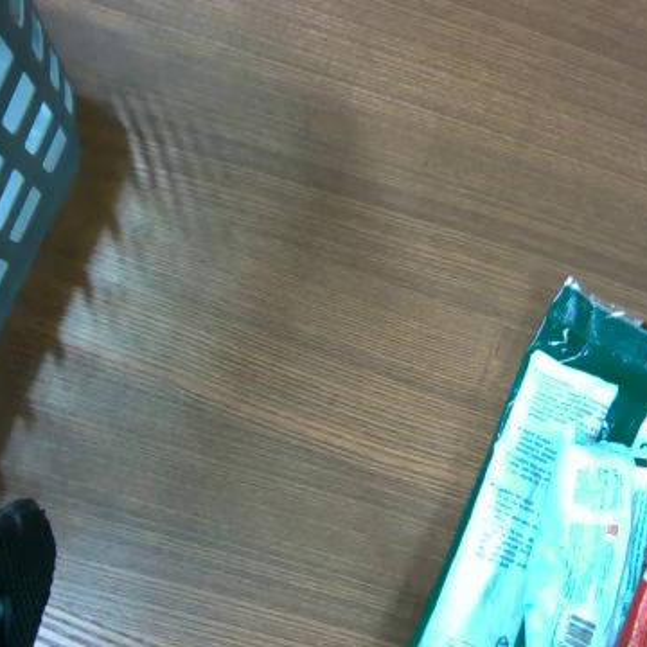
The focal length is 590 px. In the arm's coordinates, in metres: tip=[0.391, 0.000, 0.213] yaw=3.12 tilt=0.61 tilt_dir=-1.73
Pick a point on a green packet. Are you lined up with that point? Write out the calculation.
Green packet: at (613, 387)
Where the gripper would land, going straight down: (316, 447)
Offset right in the image ≈ 0.164 m
Offset up in the image ≈ 0.034 m
Image right, in the arm's axes = (cos(yaw), sin(yaw)) = (cos(3.12), sin(3.12)) = (-1.000, 0.022)
Image up, in the arm's axes = (-sin(yaw), cos(yaw)) = (-0.022, -1.000)
Move = offset right · image right + offset up · image up = 0.164 · (-1.000, 0.022) + 0.034 · (-0.022, -1.000) = (-0.165, -0.030) m
Target = tip + move = (0.391, 0.000) + (-0.165, -0.030) = (0.226, -0.030) m
Length of the move = √((-0.165)² + (-0.030)²) = 0.168 m
Lined up (within 0.02 m)? 0.168 ≥ 0.02, so no
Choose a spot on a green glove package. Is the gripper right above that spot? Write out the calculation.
Green glove package: at (626, 421)
Where the gripper would land, going straight down: (316, 447)
Offset right in the image ≈ 0.170 m
Offset up in the image ≈ 0.015 m
Image right, in the arm's axes = (cos(yaw), sin(yaw)) = (cos(3.12), sin(3.12)) = (-1.000, 0.022)
Image up, in the arm's axes = (-sin(yaw), cos(yaw)) = (-0.022, -1.000)
Move = offset right · image right + offset up · image up = 0.170 · (-1.000, 0.022) + 0.015 · (-0.022, -1.000) = (-0.170, -0.011) m
Target = tip + move = (0.391, 0.000) + (-0.170, -0.011) = (0.221, -0.011) m
Length of the move = √((-0.170)² + (-0.011)²) = 0.170 m
Lined up (within 0.02 m)? 0.170 ≥ 0.02, so no
